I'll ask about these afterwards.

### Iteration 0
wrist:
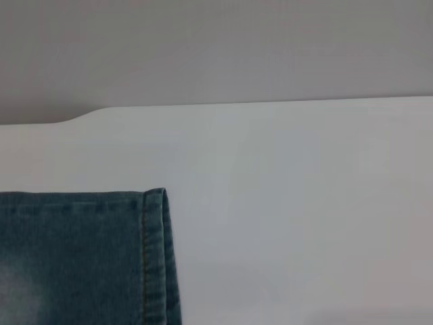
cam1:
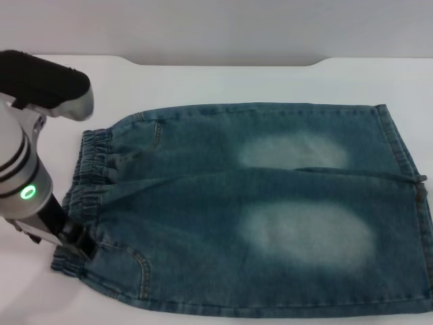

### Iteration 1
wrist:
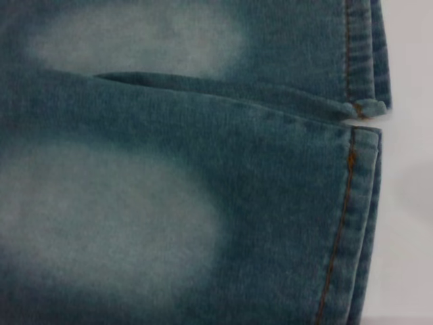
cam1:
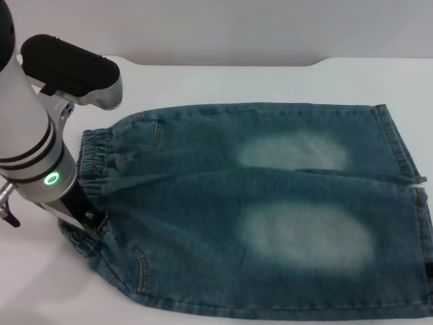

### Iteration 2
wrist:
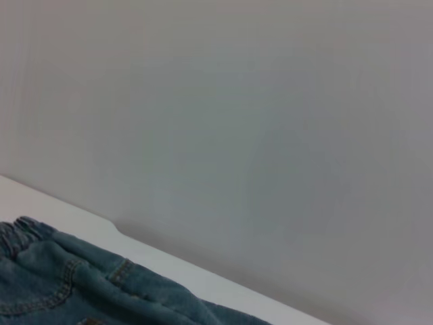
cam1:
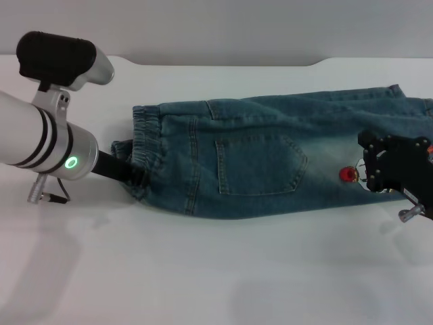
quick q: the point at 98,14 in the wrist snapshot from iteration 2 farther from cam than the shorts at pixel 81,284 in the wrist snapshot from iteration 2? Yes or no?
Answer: yes
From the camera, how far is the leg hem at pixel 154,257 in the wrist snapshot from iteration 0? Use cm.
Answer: approx. 32.1 cm
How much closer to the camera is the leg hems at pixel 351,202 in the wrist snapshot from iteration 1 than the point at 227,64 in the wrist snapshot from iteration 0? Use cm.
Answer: 18.0 cm
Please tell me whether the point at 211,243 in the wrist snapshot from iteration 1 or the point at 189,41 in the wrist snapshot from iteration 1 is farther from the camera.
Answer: the point at 189,41 in the wrist snapshot from iteration 1
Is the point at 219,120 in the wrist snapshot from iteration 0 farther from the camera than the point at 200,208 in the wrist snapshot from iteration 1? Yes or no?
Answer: yes
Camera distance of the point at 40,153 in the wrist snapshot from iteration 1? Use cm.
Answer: approx. 28.9 cm
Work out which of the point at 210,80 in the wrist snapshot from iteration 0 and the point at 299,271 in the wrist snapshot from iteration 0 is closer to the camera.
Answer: the point at 299,271 in the wrist snapshot from iteration 0
